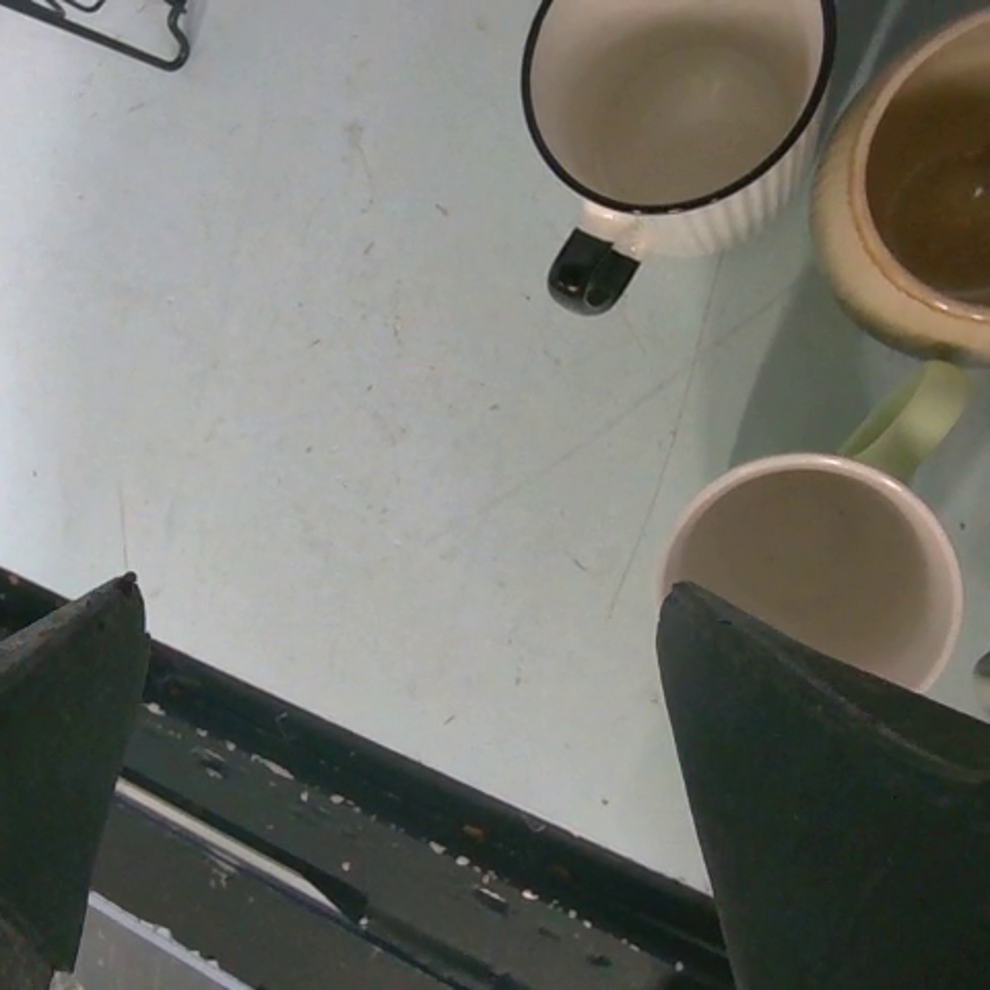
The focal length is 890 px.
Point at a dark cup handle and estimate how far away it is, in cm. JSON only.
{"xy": [592, 269], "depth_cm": 28.1}
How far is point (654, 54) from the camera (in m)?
0.331
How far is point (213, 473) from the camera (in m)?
0.443
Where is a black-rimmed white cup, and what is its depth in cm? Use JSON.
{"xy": [673, 83], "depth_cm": 33.6}
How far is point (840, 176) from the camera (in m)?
0.256
